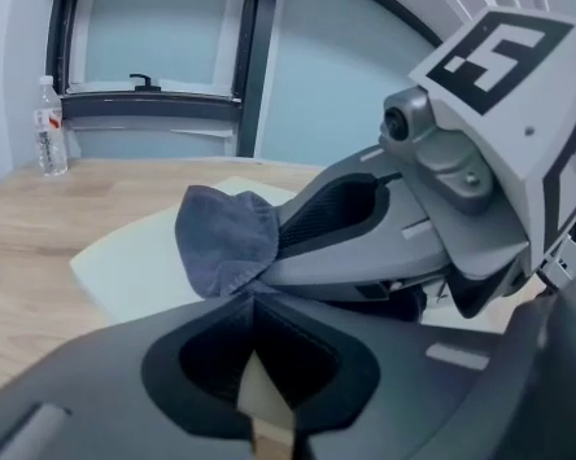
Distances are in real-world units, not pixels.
* **line length the spot at x=341, y=267 to the spot at x=297, y=97:** 42 inches
* **less depth (the spot at x=161, y=33 vs the spot at x=165, y=197):** the spot at x=165, y=197
* **line length the spot at x=114, y=53 to the spot at x=219, y=31:** 19 inches
